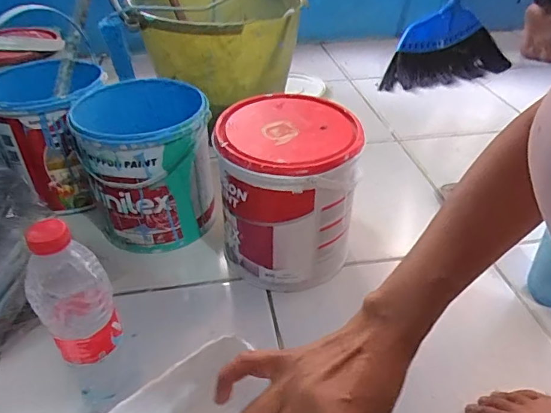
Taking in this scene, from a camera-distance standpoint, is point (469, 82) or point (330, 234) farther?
point (469, 82)

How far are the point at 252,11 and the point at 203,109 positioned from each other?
45.8 centimetres

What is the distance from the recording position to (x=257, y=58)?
0.767 metres

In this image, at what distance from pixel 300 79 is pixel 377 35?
0.458 metres

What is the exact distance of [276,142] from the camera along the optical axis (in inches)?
20.79

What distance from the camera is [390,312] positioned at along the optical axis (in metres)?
0.326

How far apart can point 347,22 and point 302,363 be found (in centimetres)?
121.9

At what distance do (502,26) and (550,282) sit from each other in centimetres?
118.6

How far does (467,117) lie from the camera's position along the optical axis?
114.7 centimetres

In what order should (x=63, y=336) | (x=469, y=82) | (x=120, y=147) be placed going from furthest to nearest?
(x=469, y=82)
(x=120, y=147)
(x=63, y=336)

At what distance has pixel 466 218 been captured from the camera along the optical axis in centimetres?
35.5

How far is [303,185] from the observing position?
49.6 cm

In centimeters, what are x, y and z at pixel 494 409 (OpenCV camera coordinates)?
(22.0, 20.4, 45.9)

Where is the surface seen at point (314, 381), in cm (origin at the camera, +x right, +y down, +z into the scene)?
(2.5, 11.1, 28.8)

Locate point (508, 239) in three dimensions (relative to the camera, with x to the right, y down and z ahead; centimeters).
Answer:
(18.2, 2.5, 35.7)

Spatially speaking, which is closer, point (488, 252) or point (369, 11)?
point (488, 252)

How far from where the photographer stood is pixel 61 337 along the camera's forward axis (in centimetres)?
39.5

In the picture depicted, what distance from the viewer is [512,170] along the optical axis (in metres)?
0.361

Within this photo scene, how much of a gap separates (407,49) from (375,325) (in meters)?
1.043

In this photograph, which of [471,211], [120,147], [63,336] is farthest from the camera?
[120,147]

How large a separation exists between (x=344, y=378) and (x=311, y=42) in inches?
46.95

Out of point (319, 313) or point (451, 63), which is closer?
point (319, 313)

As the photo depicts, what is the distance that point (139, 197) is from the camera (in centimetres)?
59.8
